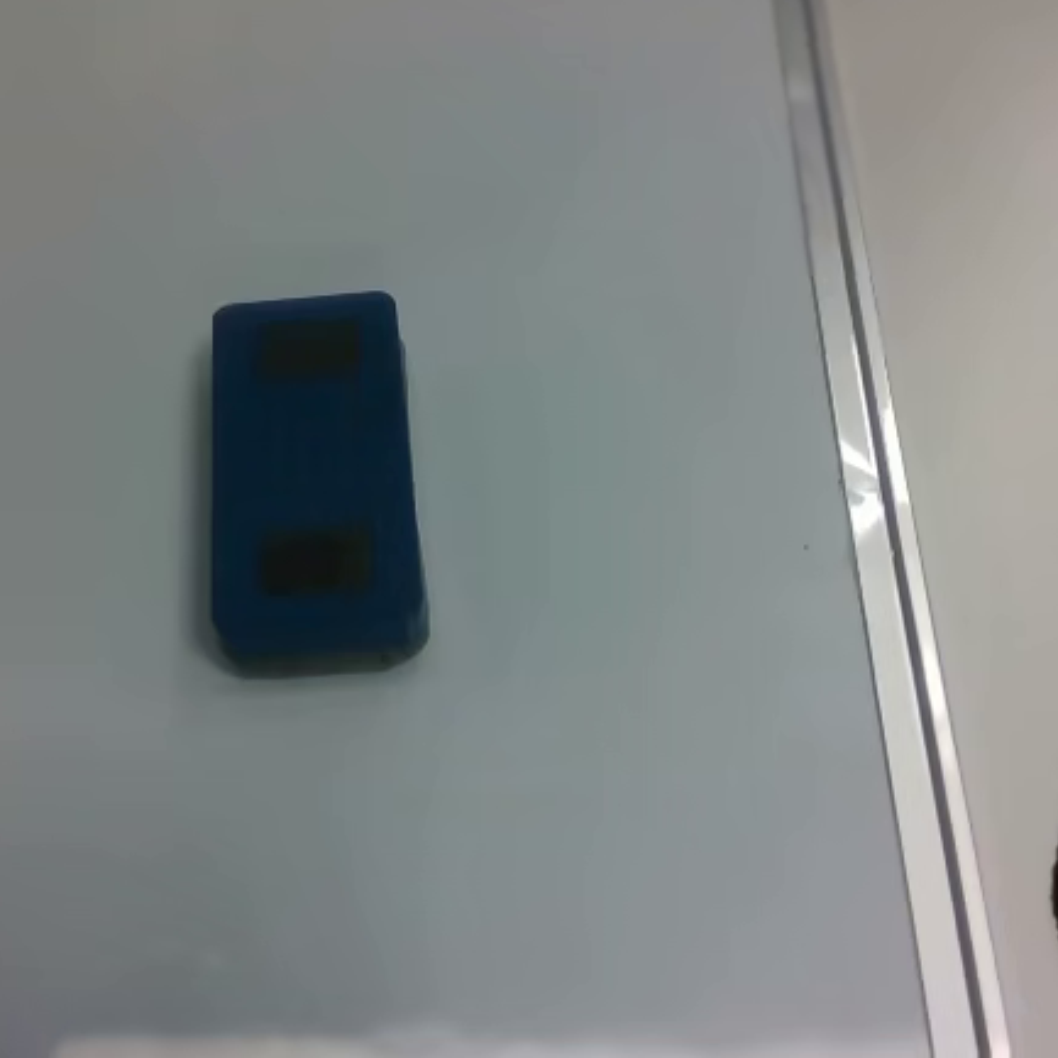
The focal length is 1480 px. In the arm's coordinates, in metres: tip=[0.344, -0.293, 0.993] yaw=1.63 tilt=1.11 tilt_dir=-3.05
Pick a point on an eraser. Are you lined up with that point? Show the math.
Eraser: pixel (316, 477)
Where the gripper would land if lowered straight down: below the picture
Offset right in the picture ≈ -0.032 m
Offset up in the picture ≈ 0.204 m
Picture right, in the arm's axes = (cos(yaw), sin(yaw)) = (cos(1.63), sin(1.63)) = (-0.059, 0.998)
Picture up, in the arm's axes = (-sin(yaw), cos(yaw)) = (-0.998, -0.059)
Move = offset right * picture right + offset up * picture up = -0.032 * (-0.059, 0.998) + 0.204 * (-0.998, -0.059) = (-0.202, -0.044) m
Target = tip + move = (0.344, -0.293) + (-0.202, -0.044) = (0.142, -0.337) m
Length of the move = sqrt((-0.202)^2 + (-0.044)^2) = 0.207 m
Lined up (within 0.02 m)? 0.207 >= 0.02, so no
